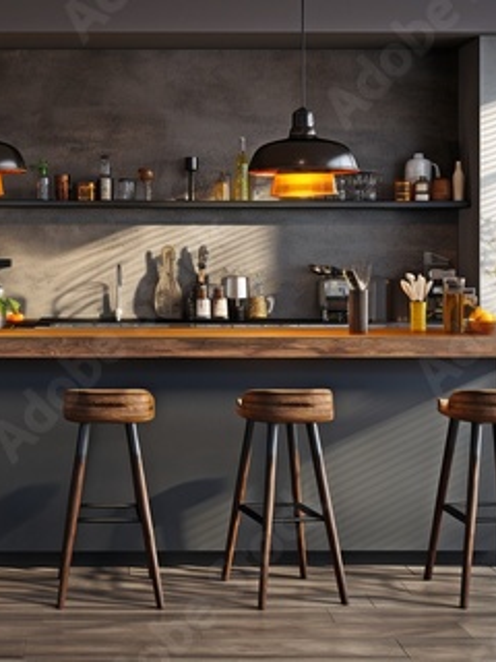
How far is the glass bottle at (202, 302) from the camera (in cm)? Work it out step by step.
Opposite edges: (202, 283), (202, 320)
True size ~ 23.4 cm
Apparent size = 320 - 283 = 37 px
Focal length ~ 1290 px
Distance from the camera = focal length * true size / apparent size = 1290 * 23.4 / 37 = 815.8 cm
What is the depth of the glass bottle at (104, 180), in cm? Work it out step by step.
Opposite edges: (105, 153), (105, 201)
True size ~ 30.6 cm
Apparent size = 201 - 153 = 48 px
Distance from the camera = focal length * true size / apparent size = 1290 * 30.6 / 48 = 822.4 cm
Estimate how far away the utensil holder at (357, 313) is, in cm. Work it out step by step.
Opposite edges: (358, 287), (357, 334)
True size ~ 20.4 cm
Apparent size = sqrt((358 - 357)**2 + (334 - 287)**2) = 47 px
Distance from the camera = focal length * true size / apparent size = 1290 * 20.4 / 47 = 559.9 cm
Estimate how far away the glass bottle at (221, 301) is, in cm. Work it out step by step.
Opposite edges: (218, 285), (220, 320)
True size ~ 22.1 cm
Apparent size = sqrt((220 - 218)**2 + (320 - 285)**2) = 35 px
Distance from the camera = focal length * true size / apparent size = 1290 * 22.1 / 35 = 814.5 cm
